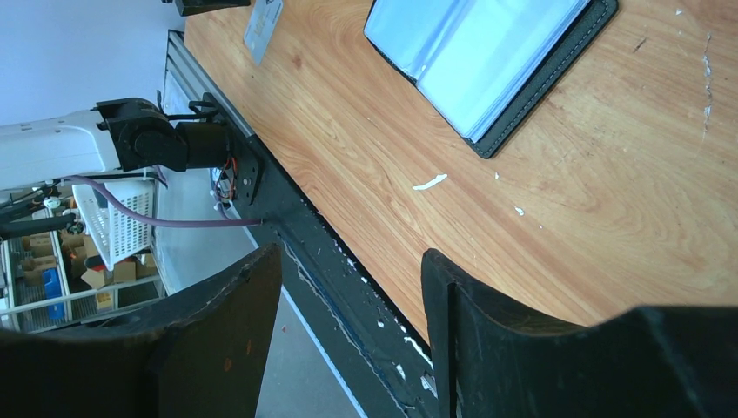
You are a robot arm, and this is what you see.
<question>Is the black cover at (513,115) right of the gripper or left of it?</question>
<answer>Confirmed: right.</answer>
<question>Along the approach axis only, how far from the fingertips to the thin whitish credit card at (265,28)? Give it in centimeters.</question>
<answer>It's 35.2 centimeters.</answer>
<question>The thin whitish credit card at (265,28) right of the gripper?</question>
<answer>No.</answer>
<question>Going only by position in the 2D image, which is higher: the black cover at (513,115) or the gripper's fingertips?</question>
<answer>In the 2D image, the black cover at (513,115) appears higher than the gripper's fingertips.</answer>
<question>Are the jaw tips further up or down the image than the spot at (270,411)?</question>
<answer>In the image, the jaw tips appear further up.</answer>
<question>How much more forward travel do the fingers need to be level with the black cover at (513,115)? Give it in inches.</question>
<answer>Around 4.0 inches to go.</answer>
